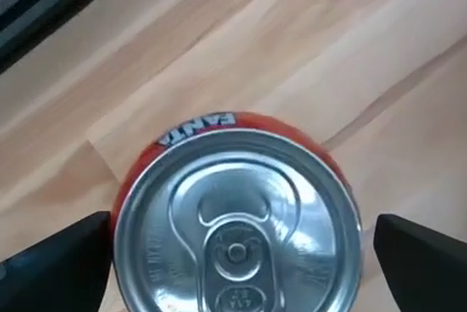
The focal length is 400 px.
- Are my finger tips less than 6 cm off from the red can at 236,257?
- Yep
